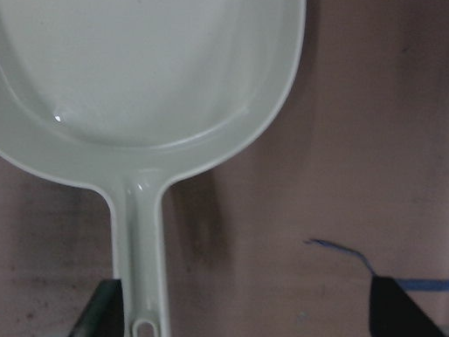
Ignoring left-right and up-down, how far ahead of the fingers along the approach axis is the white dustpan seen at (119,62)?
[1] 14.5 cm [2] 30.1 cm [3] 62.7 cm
1
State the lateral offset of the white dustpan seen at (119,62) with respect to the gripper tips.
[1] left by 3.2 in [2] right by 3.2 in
1
